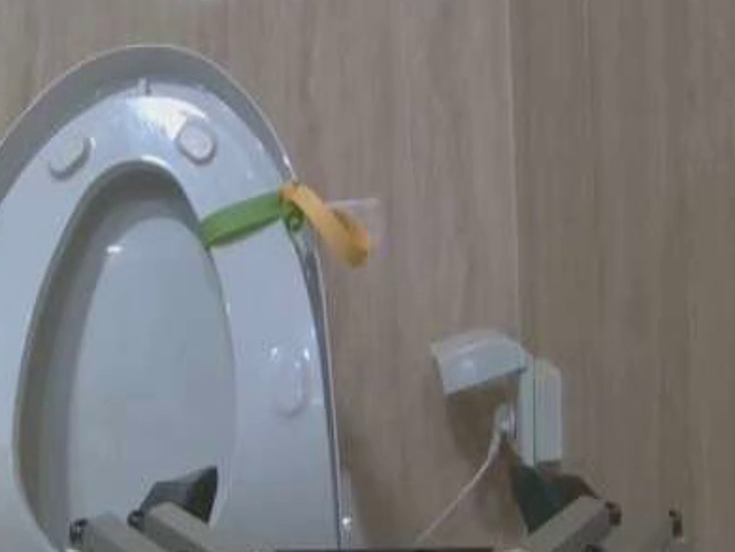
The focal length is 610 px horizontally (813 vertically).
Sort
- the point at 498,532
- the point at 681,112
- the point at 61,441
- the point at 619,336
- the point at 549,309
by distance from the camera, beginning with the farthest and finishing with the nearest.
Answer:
the point at 498,532 > the point at 549,309 > the point at 619,336 > the point at 61,441 > the point at 681,112

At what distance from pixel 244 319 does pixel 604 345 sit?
396mm

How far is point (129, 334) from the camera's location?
0.617 meters

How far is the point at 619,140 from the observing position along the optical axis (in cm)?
63.1

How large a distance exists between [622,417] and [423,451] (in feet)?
1.148

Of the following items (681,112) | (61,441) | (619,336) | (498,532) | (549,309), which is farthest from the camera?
(498,532)

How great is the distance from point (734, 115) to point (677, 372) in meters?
0.172

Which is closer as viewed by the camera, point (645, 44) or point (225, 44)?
point (645, 44)

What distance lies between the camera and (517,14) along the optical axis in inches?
35.57

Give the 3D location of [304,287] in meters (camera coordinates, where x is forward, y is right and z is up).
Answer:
(0.574, -0.060, -0.008)

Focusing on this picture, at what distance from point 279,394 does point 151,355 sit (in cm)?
16.0

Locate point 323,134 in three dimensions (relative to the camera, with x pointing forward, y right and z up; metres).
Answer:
(0.919, -0.067, 0.160)

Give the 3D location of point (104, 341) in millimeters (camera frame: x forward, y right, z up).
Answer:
(614, -271, -51)

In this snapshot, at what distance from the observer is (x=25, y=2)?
2.840 feet

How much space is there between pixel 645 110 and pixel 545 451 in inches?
14.56

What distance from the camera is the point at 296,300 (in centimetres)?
57.2

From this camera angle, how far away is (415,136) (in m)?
0.932

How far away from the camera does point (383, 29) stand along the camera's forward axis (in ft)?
3.022

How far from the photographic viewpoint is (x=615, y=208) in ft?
2.115

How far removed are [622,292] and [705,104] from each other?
0.596 feet

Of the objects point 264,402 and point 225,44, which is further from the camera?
point 225,44

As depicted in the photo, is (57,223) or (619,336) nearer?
(57,223)

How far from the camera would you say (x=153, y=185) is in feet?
2.048
